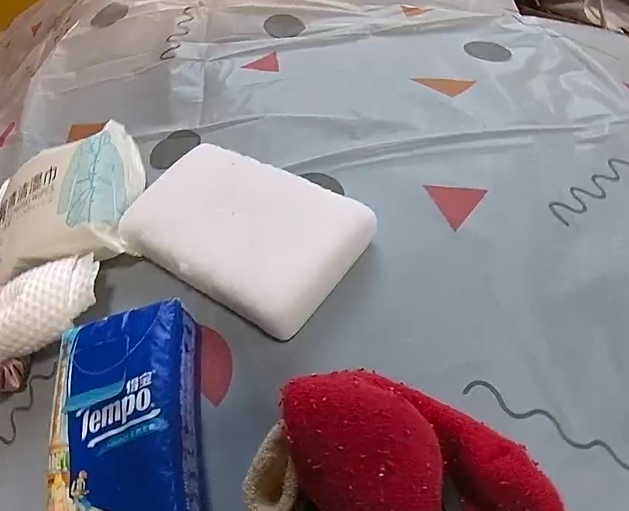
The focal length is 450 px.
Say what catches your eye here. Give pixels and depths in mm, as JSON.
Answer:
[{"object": "red sock", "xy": [392, 472], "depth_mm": 86}, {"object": "bench", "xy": [573, 269], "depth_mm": 152}]

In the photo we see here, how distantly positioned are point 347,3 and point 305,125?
0.588ft

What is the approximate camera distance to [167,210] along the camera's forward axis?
18.0 centimetres

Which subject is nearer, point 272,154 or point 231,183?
point 231,183

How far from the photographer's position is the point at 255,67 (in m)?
0.277

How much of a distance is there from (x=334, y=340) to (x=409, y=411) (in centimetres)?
5.8

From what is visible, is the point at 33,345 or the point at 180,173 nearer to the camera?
the point at 33,345

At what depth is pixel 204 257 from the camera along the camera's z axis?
16.1 centimetres

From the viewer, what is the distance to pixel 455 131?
0.691 feet

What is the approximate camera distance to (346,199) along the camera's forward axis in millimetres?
167

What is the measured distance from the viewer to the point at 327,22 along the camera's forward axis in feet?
1.026

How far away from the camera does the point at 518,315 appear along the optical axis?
0.145m

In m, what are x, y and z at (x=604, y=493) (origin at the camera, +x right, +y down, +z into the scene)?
(0.089, 0.069, 0.101)

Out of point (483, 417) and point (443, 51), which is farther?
point (443, 51)

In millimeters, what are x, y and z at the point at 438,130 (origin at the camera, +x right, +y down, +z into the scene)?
(59, -65, 212)

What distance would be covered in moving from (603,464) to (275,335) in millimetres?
118

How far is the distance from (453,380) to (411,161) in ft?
0.350

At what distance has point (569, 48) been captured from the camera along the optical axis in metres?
0.258
